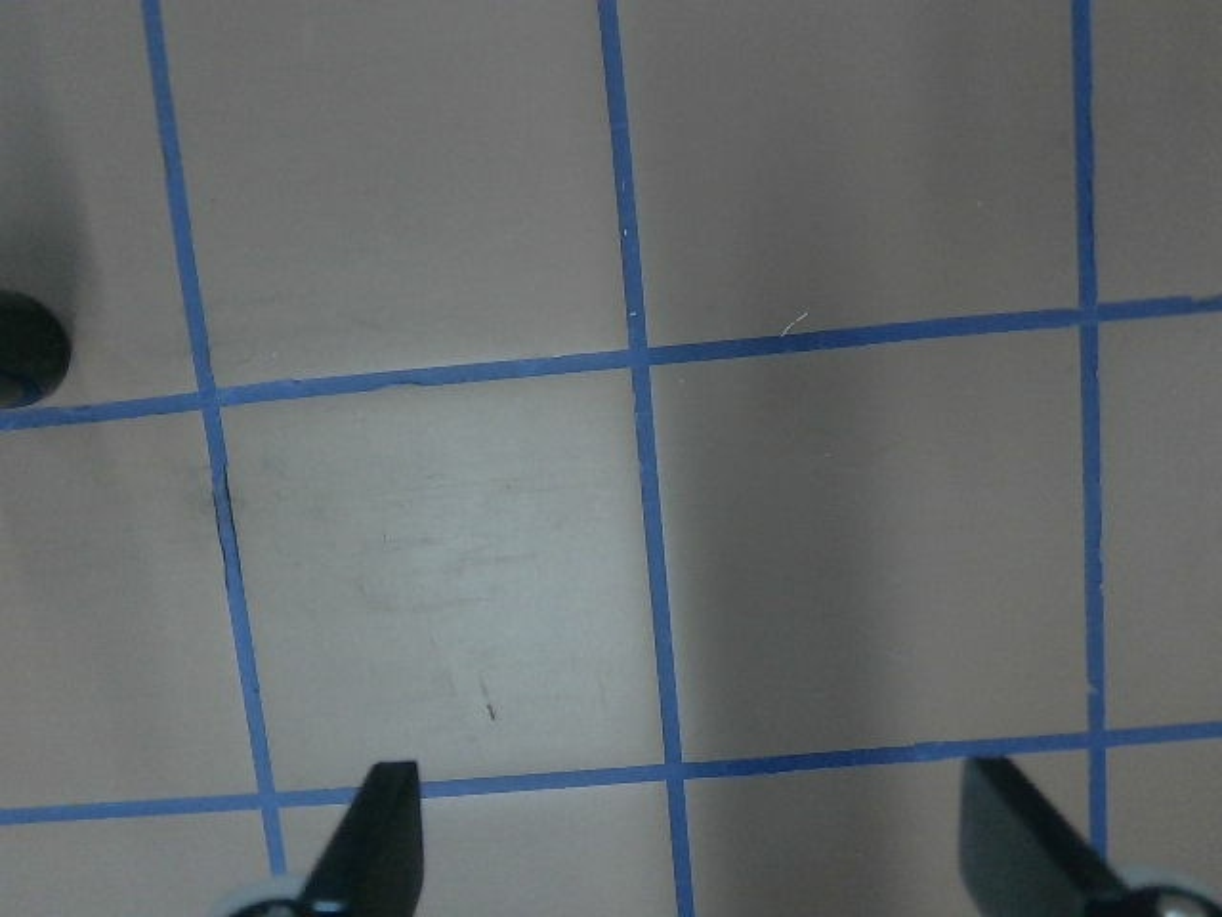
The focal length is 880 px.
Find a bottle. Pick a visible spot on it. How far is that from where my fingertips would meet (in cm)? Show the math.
Where the fingertips would meet: at (684, 778), depth: about 16.0 cm
Bottle: at (35, 348), depth: about 46.3 cm
Forward = object depth - fingertip depth = 46.3 - 16.0 = 30.3 cm
Right of the fingertips: about -31.9 cm
Down from the fingertips: about -11.5 cm
Distance = sqrt(forward^2 + right^2 + down^2) = sqrt(30.3^2 + (-31.9)^2 + (-11.5)^2) = 45.5 cm
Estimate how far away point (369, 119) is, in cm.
46.8
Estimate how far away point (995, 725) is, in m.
0.500
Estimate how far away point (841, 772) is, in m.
0.506
